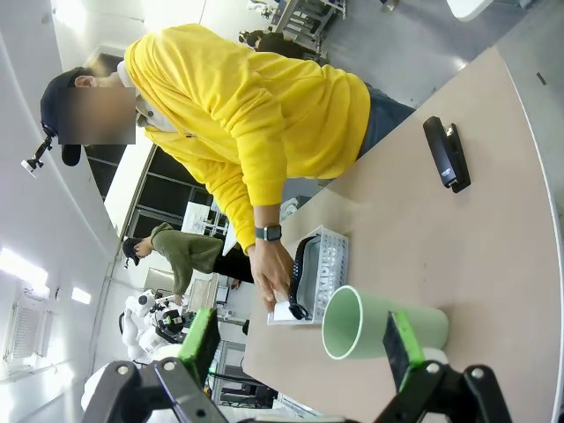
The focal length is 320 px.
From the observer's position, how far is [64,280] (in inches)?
115.27

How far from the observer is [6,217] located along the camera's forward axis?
5.542 ft

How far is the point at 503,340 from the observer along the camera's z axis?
28.6 centimetres

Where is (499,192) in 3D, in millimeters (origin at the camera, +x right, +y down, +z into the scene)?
(284, -34, 349)

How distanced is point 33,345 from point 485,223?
339.7cm

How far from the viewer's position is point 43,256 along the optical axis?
7.758ft

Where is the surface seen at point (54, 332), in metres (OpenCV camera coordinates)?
(-2.479, 1.239, 2.675)

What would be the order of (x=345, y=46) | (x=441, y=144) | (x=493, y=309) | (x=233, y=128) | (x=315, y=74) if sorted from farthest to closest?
(x=345, y=46) → (x=315, y=74) → (x=233, y=128) → (x=441, y=144) → (x=493, y=309)

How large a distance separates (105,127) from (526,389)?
88.4cm

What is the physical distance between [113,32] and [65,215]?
104.71 inches

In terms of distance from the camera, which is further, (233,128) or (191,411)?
(233,128)

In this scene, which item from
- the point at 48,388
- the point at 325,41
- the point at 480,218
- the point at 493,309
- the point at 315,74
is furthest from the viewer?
the point at 325,41

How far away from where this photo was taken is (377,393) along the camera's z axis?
0.46 metres

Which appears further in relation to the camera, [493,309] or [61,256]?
[61,256]

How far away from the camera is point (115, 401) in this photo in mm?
70

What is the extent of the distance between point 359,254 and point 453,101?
14.06 inches

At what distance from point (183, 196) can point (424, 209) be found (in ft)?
19.02

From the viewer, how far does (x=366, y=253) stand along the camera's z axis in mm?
625

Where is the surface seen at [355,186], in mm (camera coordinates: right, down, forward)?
(174, -77, 741)

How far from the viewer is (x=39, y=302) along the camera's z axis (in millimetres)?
2310

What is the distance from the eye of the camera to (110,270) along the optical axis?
15.971 ft

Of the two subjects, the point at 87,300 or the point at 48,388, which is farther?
the point at 87,300

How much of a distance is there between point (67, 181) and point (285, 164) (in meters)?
2.86
